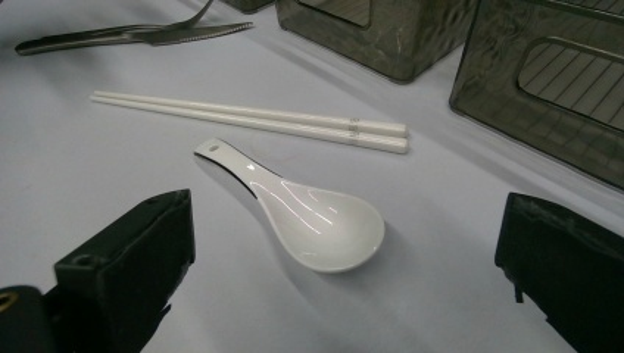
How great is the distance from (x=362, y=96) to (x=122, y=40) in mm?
250

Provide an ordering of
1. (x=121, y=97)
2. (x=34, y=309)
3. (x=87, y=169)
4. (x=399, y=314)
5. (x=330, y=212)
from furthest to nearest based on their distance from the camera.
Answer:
(x=121, y=97) → (x=87, y=169) → (x=330, y=212) → (x=399, y=314) → (x=34, y=309)

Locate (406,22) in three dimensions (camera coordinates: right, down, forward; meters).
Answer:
(0.059, -0.095, 0.198)

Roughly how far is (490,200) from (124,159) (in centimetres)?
22.2

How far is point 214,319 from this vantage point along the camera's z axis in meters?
0.140

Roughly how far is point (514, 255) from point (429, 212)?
85mm

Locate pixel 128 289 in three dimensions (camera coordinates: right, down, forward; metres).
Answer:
(-0.036, 0.022, 0.062)

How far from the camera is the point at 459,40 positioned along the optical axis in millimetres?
250

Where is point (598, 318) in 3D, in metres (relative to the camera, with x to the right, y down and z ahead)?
(0.055, 0.027, 0.062)

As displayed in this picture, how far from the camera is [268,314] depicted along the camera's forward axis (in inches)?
5.48

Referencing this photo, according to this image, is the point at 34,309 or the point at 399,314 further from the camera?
the point at 399,314

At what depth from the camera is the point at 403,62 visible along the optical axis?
219 mm

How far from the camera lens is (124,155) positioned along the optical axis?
214 millimetres

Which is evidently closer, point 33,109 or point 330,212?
point 330,212

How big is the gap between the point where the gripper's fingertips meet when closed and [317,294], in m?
0.056

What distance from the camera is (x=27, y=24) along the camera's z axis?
14.24 inches

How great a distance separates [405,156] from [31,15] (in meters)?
0.465

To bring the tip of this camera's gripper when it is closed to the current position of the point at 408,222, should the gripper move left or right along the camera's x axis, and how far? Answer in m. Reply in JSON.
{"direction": "right", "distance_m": 0.040}

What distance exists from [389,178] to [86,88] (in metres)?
0.262

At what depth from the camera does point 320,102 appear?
0.228 meters

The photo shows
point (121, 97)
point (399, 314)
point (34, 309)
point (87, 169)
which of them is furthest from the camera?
point (121, 97)

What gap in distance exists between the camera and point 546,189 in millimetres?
164

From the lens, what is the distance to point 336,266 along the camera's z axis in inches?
5.63

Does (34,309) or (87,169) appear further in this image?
(87,169)

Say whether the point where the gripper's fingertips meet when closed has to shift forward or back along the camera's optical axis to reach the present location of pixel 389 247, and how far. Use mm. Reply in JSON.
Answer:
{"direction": "forward", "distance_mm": 41}

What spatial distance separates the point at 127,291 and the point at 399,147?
0.158 m

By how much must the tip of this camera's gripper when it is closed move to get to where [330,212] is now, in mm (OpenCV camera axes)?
(1, 12, 53)
